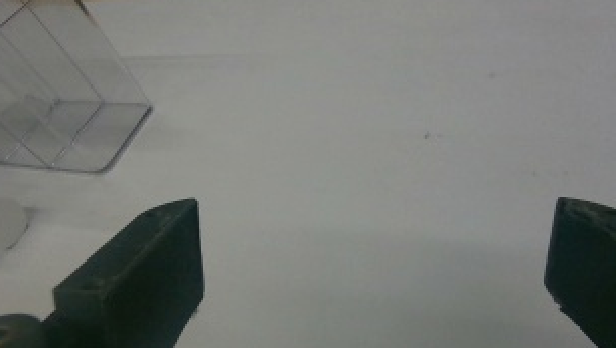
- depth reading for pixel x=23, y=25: 20.5 centimetres.
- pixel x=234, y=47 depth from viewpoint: 30.7 centimetres.
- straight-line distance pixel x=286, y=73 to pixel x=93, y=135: 11.6 centimetres.
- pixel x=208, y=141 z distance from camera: 24.9 centimetres.
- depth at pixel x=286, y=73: 27.1 centimetres.
